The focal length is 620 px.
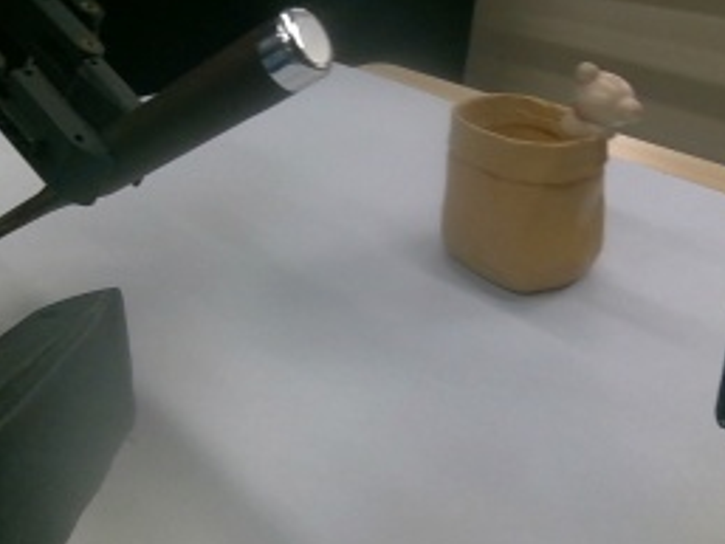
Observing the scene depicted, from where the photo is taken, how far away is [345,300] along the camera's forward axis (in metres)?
0.302

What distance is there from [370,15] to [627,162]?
0.958 m

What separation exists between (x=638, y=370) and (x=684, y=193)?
0.631 ft

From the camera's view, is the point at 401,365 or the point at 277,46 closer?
the point at 277,46

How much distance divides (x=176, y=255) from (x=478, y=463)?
0.199 metres

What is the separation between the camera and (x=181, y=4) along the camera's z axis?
3.221 ft

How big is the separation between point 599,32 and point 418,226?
4.433 ft

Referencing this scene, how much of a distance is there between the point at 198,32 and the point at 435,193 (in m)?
0.785

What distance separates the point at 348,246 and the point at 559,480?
17.3cm

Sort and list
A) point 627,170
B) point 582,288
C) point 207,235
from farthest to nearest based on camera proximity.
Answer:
point 627,170 > point 207,235 > point 582,288

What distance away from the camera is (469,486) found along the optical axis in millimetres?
213

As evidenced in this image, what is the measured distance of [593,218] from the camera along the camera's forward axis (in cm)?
29.4

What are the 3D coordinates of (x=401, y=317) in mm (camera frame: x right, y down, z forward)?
(19, 21, 290)

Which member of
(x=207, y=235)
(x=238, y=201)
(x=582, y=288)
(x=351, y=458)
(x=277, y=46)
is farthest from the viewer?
(x=238, y=201)

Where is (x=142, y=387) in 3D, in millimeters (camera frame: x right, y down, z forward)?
(-90, 47, 252)

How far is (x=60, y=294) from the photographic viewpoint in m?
0.307

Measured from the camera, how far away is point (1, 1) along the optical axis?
211mm

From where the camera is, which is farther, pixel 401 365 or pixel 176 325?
pixel 176 325

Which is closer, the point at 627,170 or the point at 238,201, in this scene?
the point at 238,201

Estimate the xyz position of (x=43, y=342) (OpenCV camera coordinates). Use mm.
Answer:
(-35, 8, 68)

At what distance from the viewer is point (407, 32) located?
135.8 centimetres

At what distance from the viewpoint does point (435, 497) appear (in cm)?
20.9

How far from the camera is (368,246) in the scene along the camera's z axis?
34.3 cm
